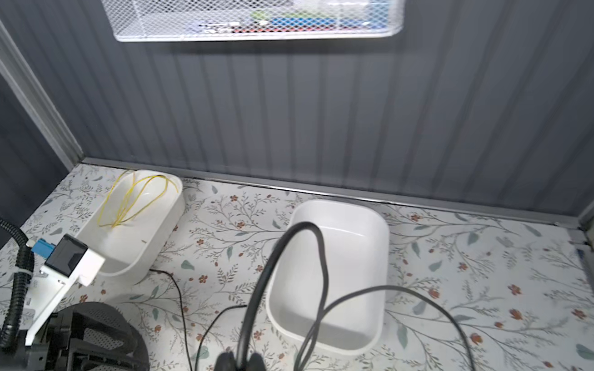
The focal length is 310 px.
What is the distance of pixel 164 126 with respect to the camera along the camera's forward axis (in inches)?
27.37

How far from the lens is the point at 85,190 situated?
0.71 m

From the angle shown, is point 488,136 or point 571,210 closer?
point 488,136

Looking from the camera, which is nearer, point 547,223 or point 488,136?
point 488,136

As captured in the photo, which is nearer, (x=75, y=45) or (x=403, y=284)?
(x=403, y=284)

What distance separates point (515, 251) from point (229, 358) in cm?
63.2

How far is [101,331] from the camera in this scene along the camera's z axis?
0.31 meters

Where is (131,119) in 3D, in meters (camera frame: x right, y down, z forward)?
(-0.412, -0.153, 0.700)

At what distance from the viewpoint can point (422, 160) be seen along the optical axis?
634 millimetres

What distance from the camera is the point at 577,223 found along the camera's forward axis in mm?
642

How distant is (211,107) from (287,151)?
0.612 ft

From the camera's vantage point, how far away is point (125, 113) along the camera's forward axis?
691 millimetres

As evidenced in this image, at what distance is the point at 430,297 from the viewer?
1.740ft

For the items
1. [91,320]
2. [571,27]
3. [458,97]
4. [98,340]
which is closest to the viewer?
[91,320]

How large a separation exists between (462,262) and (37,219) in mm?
908

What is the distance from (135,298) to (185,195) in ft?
0.81

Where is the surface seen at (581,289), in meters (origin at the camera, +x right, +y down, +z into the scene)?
(0.419, 0.149, 0.544)

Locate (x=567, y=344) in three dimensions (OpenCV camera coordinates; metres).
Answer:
(0.363, 0.206, 0.489)

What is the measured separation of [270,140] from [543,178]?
19.18 inches

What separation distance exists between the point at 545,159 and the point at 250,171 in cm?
54.2

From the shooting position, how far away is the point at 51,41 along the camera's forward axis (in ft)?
1.93

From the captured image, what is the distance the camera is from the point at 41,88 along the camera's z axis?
0.68 metres

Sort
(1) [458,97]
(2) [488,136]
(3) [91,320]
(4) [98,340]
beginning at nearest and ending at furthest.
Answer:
(3) [91,320] < (4) [98,340] < (1) [458,97] < (2) [488,136]
